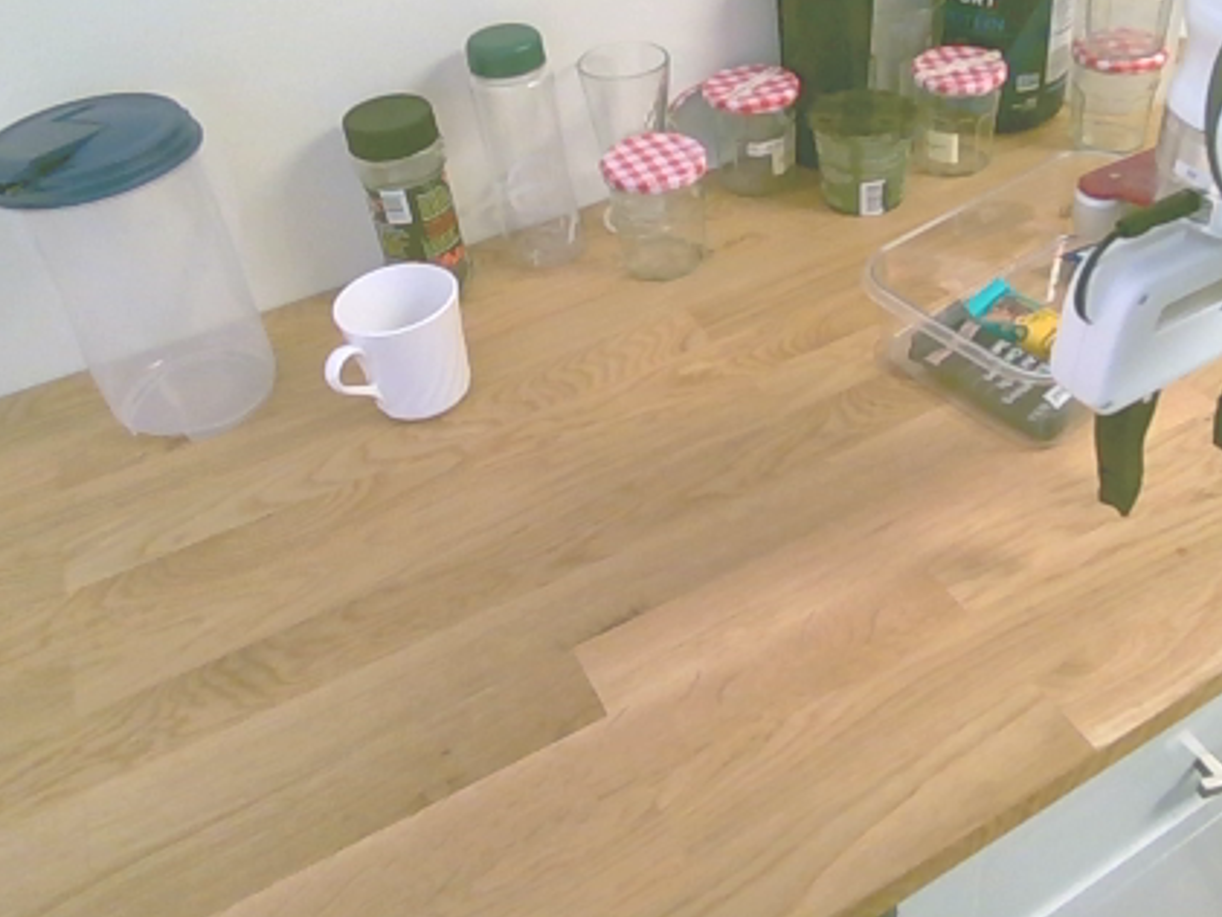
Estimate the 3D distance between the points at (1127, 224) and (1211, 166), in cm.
4.5
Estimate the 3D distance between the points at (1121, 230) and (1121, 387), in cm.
7.7
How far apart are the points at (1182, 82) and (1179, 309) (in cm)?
10.1
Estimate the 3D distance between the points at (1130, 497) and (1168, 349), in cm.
10.6
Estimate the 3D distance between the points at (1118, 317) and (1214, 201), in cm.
6.6
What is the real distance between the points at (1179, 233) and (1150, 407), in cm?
9.5
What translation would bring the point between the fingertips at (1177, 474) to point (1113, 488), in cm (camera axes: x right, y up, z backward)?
-4.4, -0.4, 2.6
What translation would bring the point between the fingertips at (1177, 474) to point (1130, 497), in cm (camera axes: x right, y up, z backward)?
-3.8, -0.7, 3.6
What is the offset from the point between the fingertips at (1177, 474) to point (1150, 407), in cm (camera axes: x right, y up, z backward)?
-4.2, 4.2, 7.5
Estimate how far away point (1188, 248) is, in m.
0.504
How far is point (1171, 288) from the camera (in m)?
0.503
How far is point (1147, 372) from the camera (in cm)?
52.7
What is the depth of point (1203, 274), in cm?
51.1
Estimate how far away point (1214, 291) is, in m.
0.529
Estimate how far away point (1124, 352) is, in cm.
50.7
